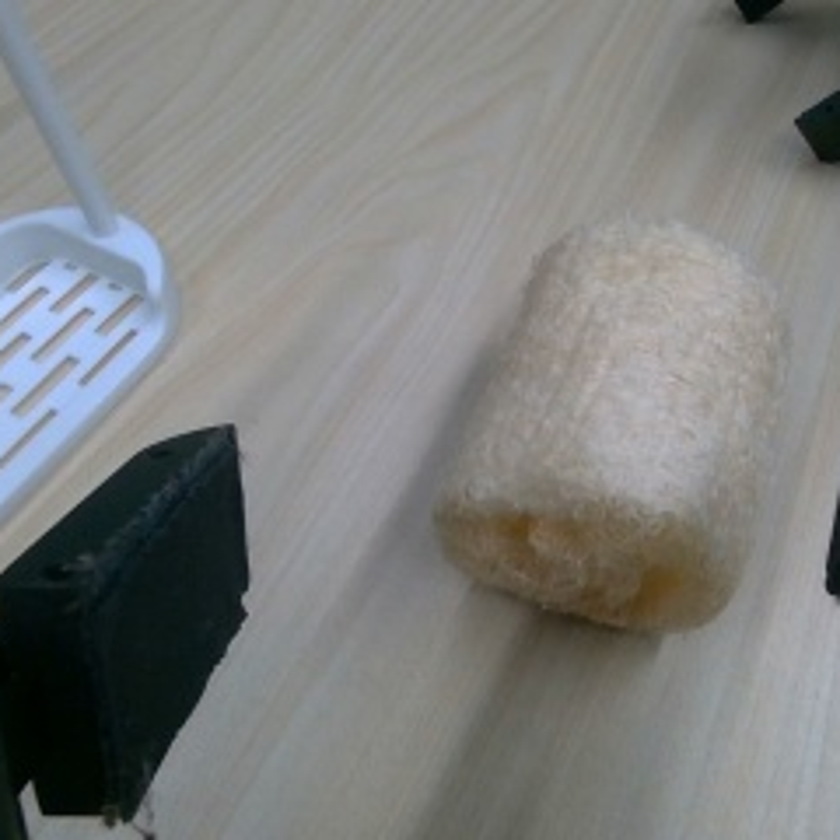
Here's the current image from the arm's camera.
Q: will need to grip the loofah sponge, how wide is it
A: My estimate is 2 inches.
Q: What length does the loofah sponge have?
A: I'd put the loofah sponge at 3 inches.
